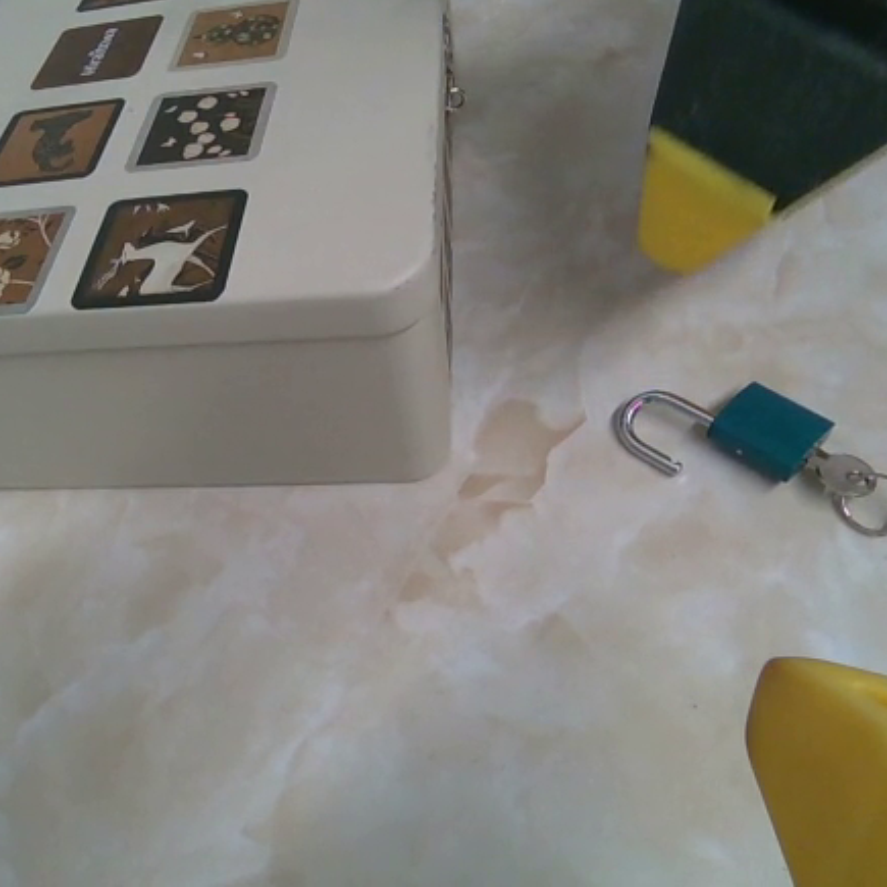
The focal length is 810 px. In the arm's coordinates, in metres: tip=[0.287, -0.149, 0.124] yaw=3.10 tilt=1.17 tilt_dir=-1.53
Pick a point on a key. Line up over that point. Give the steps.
Key: at (851, 486)
Going straight down, the gripper lands at: (440, 880)
Offset right in the picture ≈ 0.116 m
Offset up in the picture ≈ 0.089 m
Picture right, in the arm's axes = (cos(yaw), sin(yaw)) = (cos(3.10), sin(3.10)) = (-0.999, 0.042)
Picture up, in the arm's axes = (-sin(yaw), cos(yaw)) = (-0.042, -0.999)
Move = offset right · picture right + offset up · picture up = 0.116 · (-0.999, 0.042) + 0.089 · (-0.042, -0.999) = (-0.120, -0.084) m
New position = tip + move = (0.287, -0.149) + (-0.120, -0.084) = (0.167, -0.233) m
Distance to move = √((-0.120)² + (-0.084)²) = 0.146 m
Lined up already (within 0.02 m)? 0.146 ≥ 0.02, so no
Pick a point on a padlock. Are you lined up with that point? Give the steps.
Padlock: at (765, 429)
Going straight down, the gripper lands at: (440, 880)
Offset right in the picture ≈ 0.098 m
Offset up in the picture ≈ 0.103 m
Picture right, in the arm's axes = (cos(yaw), sin(yaw)) = (cos(3.10), sin(3.10)) = (-0.999, 0.042)
Picture up, in the arm's axes = (-sin(yaw), cos(yaw)) = (-0.042, -0.999)
Move = offset right · picture right + offset up · picture up = 0.098 · (-0.999, 0.042) + 0.103 · (-0.042, -0.999) = (-0.102, -0.099) m
New position = tip + move = (0.287, -0.149) + (-0.102, -0.099) = (0.185, -0.248) m
Distance to move = √((-0.102)² + (-0.099)²) = 0.142 m
Lined up (within 0.02 m)? 0.142 ≥ 0.02, so no
